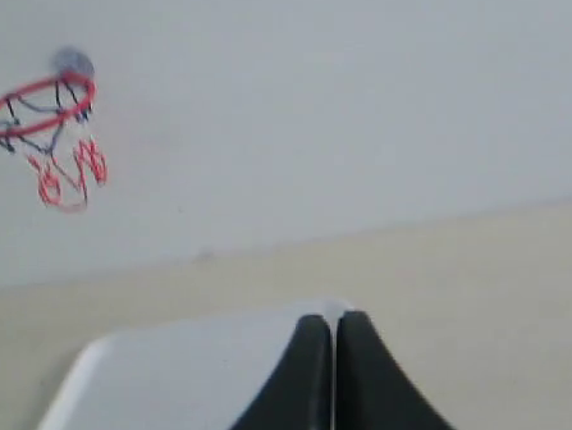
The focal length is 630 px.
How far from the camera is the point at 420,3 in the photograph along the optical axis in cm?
57.4

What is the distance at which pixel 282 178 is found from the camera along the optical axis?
67.3 cm

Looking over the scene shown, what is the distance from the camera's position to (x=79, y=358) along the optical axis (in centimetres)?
60.2

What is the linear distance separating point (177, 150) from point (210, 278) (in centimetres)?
14.3

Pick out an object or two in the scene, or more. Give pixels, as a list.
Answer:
- hoop (37, 115)

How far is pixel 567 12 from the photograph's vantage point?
1.854 feet

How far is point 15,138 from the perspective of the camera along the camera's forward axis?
2.191 feet

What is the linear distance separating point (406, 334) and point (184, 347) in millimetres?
204

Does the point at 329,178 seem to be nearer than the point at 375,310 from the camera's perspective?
No

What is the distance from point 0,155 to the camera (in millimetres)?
691

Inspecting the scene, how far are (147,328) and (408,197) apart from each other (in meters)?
0.298

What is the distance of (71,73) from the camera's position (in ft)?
2.086

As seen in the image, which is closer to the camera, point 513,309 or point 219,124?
point 513,309

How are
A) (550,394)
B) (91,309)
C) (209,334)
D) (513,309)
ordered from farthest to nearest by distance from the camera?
(91,309)
(209,334)
(513,309)
(550,394)

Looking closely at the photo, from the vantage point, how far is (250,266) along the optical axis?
0.702 m

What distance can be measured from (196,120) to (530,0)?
344 millimetres

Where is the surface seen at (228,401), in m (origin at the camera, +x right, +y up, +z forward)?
(-0.046, -0.150, 0.521)

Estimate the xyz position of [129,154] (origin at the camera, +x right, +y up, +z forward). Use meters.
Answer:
(-0.163, 0.064, 0.677)
